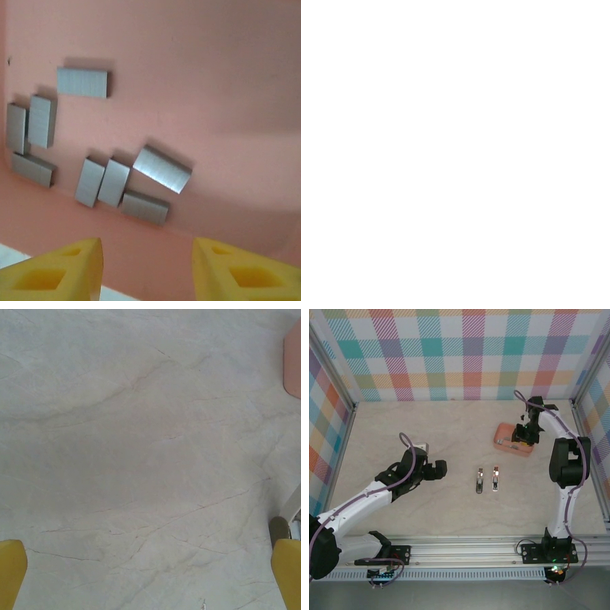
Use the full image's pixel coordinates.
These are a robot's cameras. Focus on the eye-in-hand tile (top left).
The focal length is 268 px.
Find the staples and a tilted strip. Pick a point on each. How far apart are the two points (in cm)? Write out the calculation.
Staples: pixel (112, 182), depth ≈ 14.5 cm
Tilted strip: pixel (161, 168), depth ≈ 13.3 cm
Difference across the image ≈ 2.7 cm
Depth difference = 14.5 - 13.3 = 1.2 cm
Straight-line distance = √(difference across the image² + depth difference²) = √(2.7² + 1.2²) = 3.0 cm
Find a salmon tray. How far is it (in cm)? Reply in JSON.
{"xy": [233, 88], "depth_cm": 11.7}
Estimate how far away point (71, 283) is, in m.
0.062
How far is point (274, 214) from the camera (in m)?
0.130
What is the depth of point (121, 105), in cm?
13.4
